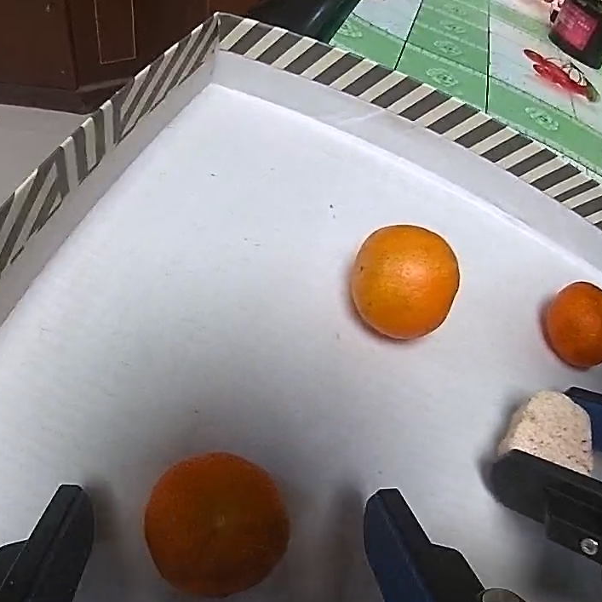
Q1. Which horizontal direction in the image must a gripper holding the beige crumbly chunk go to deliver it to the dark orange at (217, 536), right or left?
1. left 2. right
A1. 1.

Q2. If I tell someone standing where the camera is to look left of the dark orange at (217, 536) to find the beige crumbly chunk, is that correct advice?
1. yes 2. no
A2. 2.

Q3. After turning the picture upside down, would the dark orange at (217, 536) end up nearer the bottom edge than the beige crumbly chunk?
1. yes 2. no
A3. 2.

